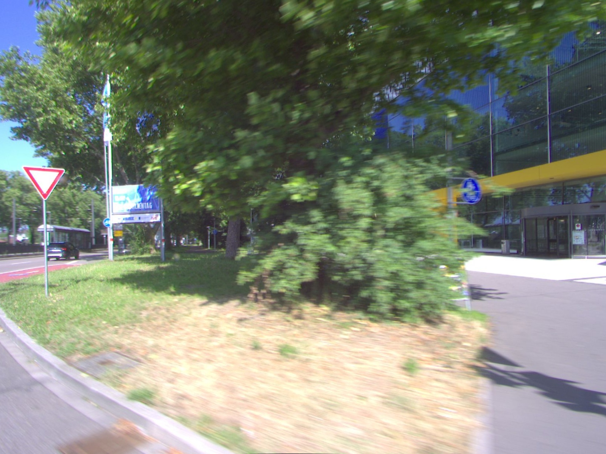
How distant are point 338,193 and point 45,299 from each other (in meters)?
7.08

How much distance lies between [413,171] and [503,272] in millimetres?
13219

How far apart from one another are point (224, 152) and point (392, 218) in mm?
3081

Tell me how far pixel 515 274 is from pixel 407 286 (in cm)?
1301

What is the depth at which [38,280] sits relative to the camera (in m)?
11.6

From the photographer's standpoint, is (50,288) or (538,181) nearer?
(50,288)

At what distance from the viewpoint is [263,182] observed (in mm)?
6001

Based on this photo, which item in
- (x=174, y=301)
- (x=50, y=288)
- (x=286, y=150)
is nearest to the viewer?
(x=286, y=150)

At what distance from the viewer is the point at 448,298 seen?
5.76 meters

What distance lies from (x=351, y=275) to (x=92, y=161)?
35707 millimetres

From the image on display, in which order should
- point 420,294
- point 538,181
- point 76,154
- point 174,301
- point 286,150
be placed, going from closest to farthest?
point 420,294, point 286,150, point 174,301, point 538,181, point 76,154

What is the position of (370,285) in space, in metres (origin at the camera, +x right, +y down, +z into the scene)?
(1.09, 0.91, 5.98)

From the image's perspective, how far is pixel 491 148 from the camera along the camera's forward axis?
2680cm

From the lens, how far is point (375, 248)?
538 centimetres

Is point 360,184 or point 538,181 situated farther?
point 538,181

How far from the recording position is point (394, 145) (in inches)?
271

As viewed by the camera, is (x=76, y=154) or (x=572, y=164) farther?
(x=76, y=154)

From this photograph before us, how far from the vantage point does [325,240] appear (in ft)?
18.4

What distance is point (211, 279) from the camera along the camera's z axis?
12.0m

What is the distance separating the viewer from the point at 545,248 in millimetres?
27756

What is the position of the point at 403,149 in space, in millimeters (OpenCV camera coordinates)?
(1725, -1275, 6461)

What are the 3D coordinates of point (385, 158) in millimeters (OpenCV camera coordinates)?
(1357, -1081, 6176)

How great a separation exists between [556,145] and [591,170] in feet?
100.0
